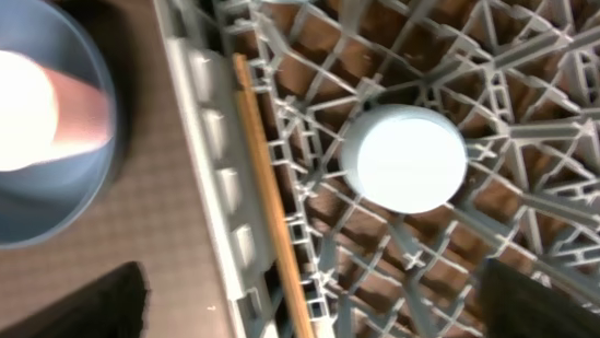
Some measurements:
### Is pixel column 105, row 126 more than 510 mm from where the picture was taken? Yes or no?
No

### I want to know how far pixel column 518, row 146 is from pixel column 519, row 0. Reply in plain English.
Just about 110 mm.

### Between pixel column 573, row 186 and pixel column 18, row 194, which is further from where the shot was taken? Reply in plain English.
My answer is pixel column 18, row 194.

